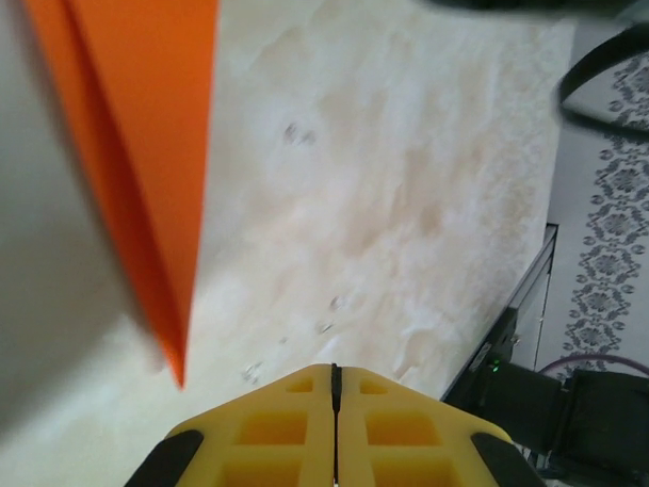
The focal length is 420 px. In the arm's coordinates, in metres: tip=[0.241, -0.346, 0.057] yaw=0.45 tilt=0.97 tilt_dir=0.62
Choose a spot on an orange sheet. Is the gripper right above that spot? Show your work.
Orange sheet: pixel (126, 39)
Where the gripper would land: (207, 327)
Gap right in the image ≈ -0.015 m
Gap up in the image ≈ 0.073 m
Image right, in the arm's axes = (cos(yaw), sin(yaw)) = (cos(0.45), sin(0.45)) = (0.900, 0.435)
Image up, in the arm's axes = (-sin(yaw), cos(yaw)) = (-0.435, 0.900)
Move = gap right × image right + gap up × image up = -0.015 × (0.900, 0.435) + 0.073 × (-0.435, 0.900) = (-0.045, 0.059) m
Target = tip + move = (0.241, -0.346) + (-0.045, 0.059) = (0.196, -0.287) m
Length of the move = √((-0.045)² + 0.059²) = 0.074 m
Lined up (within 0.02 m)? 0.074 ≥ 0.02, so no
